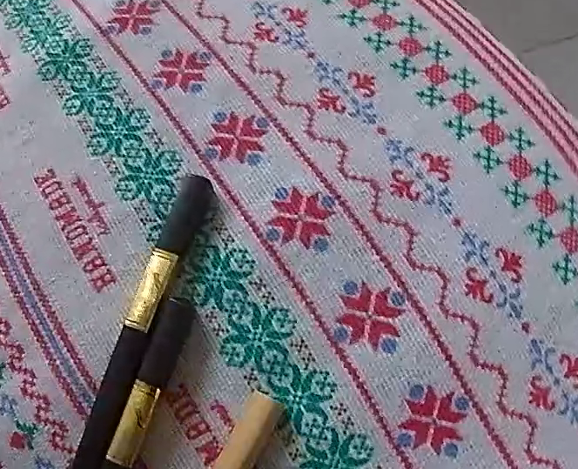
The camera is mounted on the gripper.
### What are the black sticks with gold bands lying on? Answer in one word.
Cloth

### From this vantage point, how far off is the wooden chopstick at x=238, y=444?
11.2 centimeters

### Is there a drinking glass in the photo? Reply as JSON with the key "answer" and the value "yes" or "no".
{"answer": "no"}

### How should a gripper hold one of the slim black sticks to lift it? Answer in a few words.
Gently, across its narrow width

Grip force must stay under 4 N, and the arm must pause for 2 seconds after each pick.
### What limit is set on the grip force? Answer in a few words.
Under 4 N

